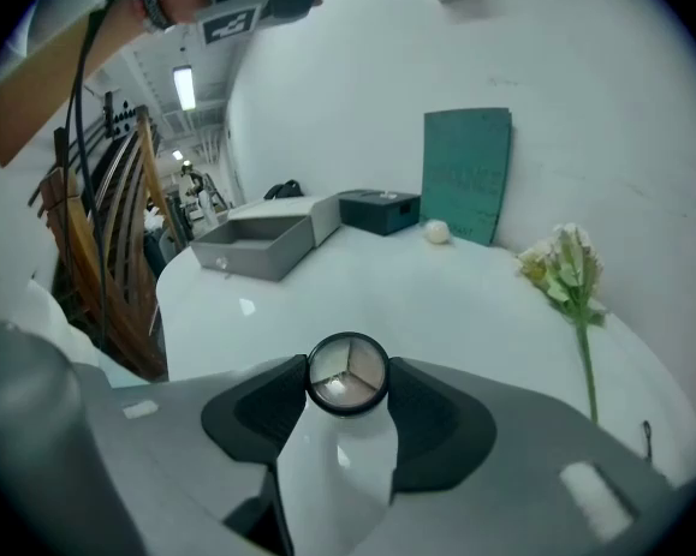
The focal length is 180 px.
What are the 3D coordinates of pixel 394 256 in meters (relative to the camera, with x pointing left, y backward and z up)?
(-0.079, -0.300, 0.036)

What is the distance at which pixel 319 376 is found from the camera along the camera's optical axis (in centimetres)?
9.5

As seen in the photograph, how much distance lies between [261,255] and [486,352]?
287 mm

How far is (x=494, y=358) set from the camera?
0.14 metres

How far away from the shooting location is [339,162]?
58.8cm

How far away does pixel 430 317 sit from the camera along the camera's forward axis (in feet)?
0.61

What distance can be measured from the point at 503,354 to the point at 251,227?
0.48 meters

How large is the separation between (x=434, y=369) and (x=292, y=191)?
0.90m

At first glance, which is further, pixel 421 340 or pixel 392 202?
pixel 392 202

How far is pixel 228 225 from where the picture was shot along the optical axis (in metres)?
0.38

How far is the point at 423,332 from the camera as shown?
17.2cm

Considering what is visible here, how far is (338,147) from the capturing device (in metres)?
0.56

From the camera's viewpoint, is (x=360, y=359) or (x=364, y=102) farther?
(x=364, y=102)

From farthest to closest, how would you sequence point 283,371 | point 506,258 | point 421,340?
point 506,258
point 421,340
point 283,371

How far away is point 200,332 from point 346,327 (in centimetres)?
18.6

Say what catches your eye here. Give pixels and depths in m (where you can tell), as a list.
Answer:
- round black compact (348,376): 0.093 m
- small white ball (438,232): 0.310 m
- box (259,245)

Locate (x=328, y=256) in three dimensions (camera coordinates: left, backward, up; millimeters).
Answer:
(34, -320, 38)

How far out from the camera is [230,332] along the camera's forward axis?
7.50 inches
